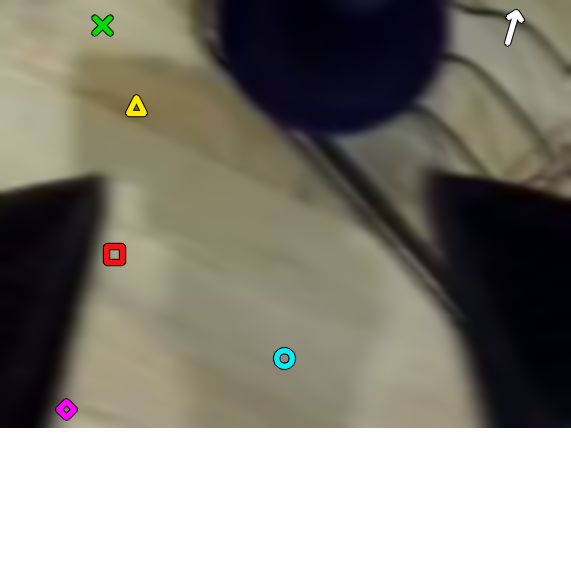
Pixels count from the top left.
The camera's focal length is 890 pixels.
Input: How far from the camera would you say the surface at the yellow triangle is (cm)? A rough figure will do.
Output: 39
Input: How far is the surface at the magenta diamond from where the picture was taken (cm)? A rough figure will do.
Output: 42
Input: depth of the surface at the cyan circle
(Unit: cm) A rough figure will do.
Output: 44
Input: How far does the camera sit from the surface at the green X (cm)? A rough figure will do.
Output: 38
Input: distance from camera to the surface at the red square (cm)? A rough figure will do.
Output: 41
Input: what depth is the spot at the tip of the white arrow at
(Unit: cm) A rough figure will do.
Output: 42
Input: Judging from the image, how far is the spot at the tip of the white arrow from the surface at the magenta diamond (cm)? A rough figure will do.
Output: 28
